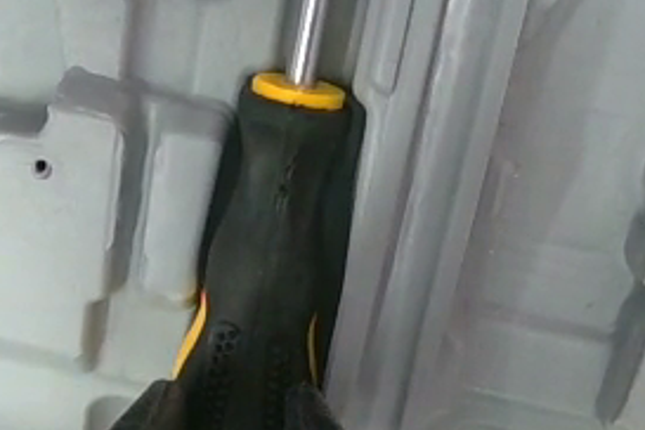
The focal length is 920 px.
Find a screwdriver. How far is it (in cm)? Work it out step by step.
Position in the image: (284, 192)
Endpoints: (233, 129), (358, 155)
Span in pixels = √((358 − 233)² + (155 − 129)²) = 128 px
Actual span ≈ 1.9 cm
Distance from the camera = focal length × actual span / span in pixels = 920 × 1.9 / 128 = 13.7 cm
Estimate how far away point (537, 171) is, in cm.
14.4
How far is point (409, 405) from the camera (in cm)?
14.6
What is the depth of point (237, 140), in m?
0.137
